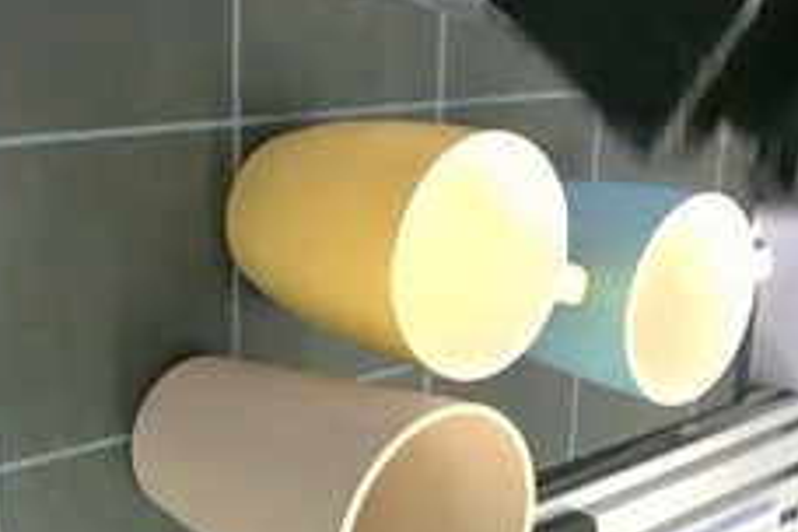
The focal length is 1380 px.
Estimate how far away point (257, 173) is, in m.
0.48
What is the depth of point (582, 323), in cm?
52.0
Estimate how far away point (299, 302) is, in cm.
48.1
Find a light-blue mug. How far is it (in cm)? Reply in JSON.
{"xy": [670, 257], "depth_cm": 51.9}
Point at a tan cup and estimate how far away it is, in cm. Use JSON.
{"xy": [407, 512], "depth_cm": 47.2}
